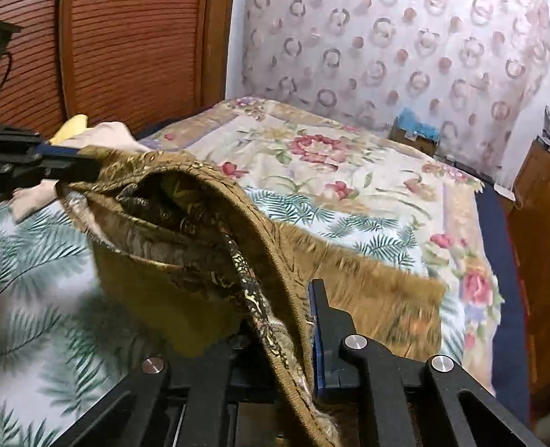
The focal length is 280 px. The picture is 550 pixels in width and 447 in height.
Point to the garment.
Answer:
(207, 243)

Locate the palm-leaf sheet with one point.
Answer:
(15, 316)

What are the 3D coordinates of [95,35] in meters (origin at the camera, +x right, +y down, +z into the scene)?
(-0.660, -0.658, 0.690)

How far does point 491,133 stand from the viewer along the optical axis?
1517 millimetres

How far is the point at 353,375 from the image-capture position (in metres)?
0.07

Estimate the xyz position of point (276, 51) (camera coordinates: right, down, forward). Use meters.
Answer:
(-0.005, -1.348, 1.936)

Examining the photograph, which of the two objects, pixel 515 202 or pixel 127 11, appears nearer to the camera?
pixel 127 11

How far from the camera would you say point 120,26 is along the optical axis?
0.76m

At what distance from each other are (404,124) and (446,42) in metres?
0.71

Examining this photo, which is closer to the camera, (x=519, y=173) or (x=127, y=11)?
(x=127, y=11)

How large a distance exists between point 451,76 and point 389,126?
624 mm

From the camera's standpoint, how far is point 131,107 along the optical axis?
102.2cm

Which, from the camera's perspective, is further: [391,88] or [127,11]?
[391,88]

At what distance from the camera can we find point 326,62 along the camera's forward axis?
1.84m

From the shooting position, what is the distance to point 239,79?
2.21m

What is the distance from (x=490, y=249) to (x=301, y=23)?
6.333 feet

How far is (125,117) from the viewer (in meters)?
1.01

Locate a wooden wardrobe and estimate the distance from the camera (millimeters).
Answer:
[116,19], 725 millimeters

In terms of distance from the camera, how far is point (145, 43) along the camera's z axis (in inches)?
36.06

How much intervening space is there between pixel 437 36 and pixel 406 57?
286 millimetres
